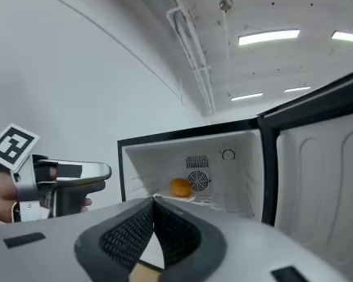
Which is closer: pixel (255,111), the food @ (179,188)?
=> the food @ (179,188)
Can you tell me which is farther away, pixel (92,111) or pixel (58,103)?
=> pixel (92,111)
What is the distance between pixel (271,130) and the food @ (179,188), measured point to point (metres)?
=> 0.32 m
